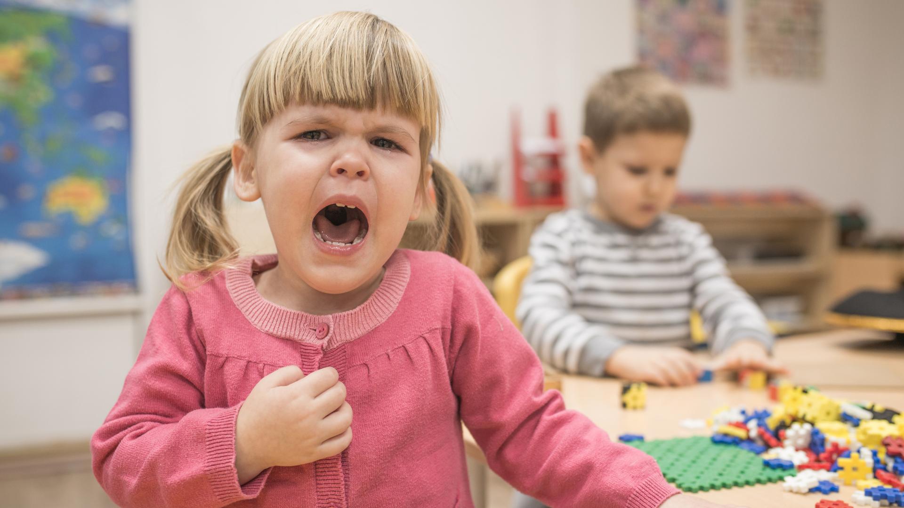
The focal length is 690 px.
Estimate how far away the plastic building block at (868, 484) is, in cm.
64.3
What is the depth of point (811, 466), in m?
0.69
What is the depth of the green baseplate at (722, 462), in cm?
70.3
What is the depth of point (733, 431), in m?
0.79
